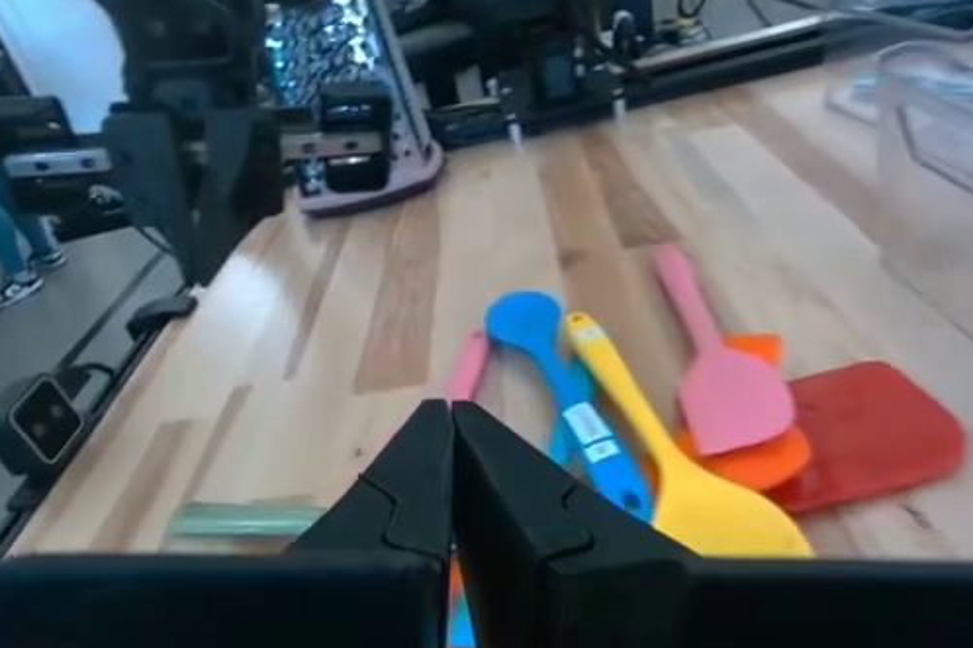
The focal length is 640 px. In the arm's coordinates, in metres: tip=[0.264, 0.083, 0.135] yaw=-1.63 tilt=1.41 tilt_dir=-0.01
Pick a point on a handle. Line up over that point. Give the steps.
Handle: at (674, 269)
Spot straight below the gripper: below the picture
Gap right in the picture ≈ 0.126 m
Gap up in the picture ≈ 0.264 m
Picture right, in the arm's axes = (cos(yaw), sin(yaw)) = (cos(-1.63), sin(-1.63)) = (-0.059, -0.998)
Picture up, in the arm's axes = (-sin(yaw), cos(yaw)) = (0.998, -0.059)
Move = gap right * picture right + gap up * picture up = 0.126 * (-0.059, -0.998) + 0.264 * (0.998, -0.059) = (0.256, -0.141) m
New position = tip + move = (0.264, 0.083) + (0.256, -0.141) = (0.520, -0.058) m
Distance to move = sqrt(0.256^2 + (-0.141)^2) = 0.292 m
Lined up to begin with (within 0.02 m)? 0.292 >= 0.02, so no
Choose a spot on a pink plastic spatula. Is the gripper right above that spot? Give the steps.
Pink plastic spatula: at (735, 396)
Spot straight below the gripper: below the picture
Gap right in the picture ≈ 0.101 m
Gap up in the picture ≈ 0.126 m
Picture right, in the arm's axes = (cos(yaw), sin(yaw)) = (cos(-1.63), sin(-1.63)) = (-0.059, -0.998)
Picture up, in the arm's axes = (-sin(yaw), cos(yaw)) = (0.998, -0.059)
Move = gap right * picture right + gap up * picture up = 0.101 * (-0.059, -0.998) + 0.126 * (0.998, -0.059) = (0.120, -0.108) m
New position = tip + move = (0.264, 0.083) + (0.120, -0.108) = (0.384, -0.025) m
Distance to move = sqrt(0.120^2 + (-0.108)^2) = 0.161 m
Lined up (within 0.02 m)? 0.161 >= 0.02, so no
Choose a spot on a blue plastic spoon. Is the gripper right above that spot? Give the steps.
Blue plastic spoon: at (527, 314)
Spot straight below the gripper: below the picture
Gap right in the picture ≈ 0.033 m
Gap up in the picture ≈ 0.242 m
Picture right, in the arm's axes = (cos(yaw), sin(yaw)) = (cos(-1.63), sin(-1.63)) = (-0.059, -0.998)
Picture up, in the arm's axes = (-sin(yaw), cos(yaw)) = (0.998, -0.059)
Move = gap right * picture right + gap up * picture up = 0.033 * (-0.059, -0.998) + 0.242 * (0.998, -0.059) = (0.240, -0.047) m
New position = tip + move = (0.264, 0.083) + (0.240, -0.047) = (0.504, 0.036) m
Distance to move = sqrt(0.240^2 + (-0.047)^2) = 0.245 m
Lined up (within 0.02 m)? 0.245 >= 0.02, so no
